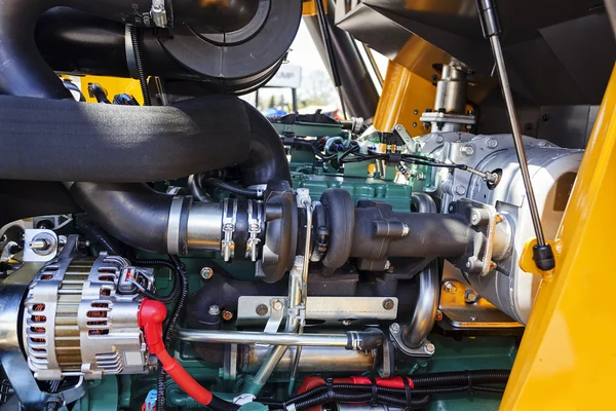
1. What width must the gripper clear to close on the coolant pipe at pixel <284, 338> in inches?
0.7 in.
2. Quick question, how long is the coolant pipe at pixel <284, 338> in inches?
11.6 in.
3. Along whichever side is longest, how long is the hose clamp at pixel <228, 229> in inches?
3.3 in.
